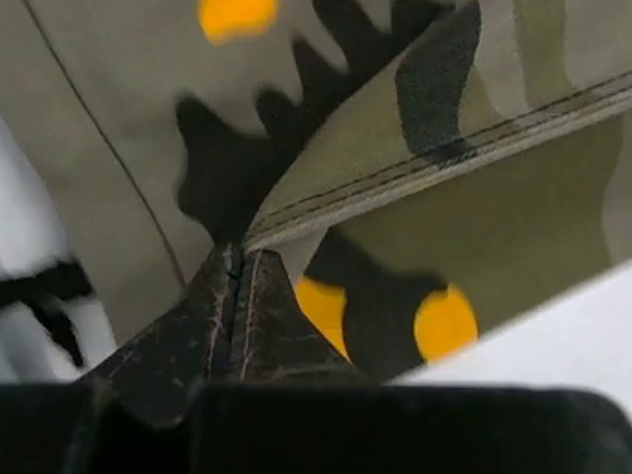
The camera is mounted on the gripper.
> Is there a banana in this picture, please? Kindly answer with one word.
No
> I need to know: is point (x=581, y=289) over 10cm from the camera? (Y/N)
Y
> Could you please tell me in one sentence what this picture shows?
A close-up shows a gripper's dark, worn fingertips at a piece of camouflage-patterned fabric with orange spots, lying over a white surface.
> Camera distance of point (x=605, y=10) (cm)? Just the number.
21.5
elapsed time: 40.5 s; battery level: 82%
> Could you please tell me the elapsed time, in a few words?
40.5 s
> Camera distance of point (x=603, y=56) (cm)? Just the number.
21.3
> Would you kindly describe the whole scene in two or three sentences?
A camouflage-patterned fabric item in olive, tan and black with bright orange spots fills most of the view, with stitched seams running across it. Dark, scuffed gripper fingertips reach in from the bottom and meet at the fabric. A pale surface shows at the lower right, and there is a blurry pale area with something black at the left.
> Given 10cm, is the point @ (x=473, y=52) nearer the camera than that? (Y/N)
N
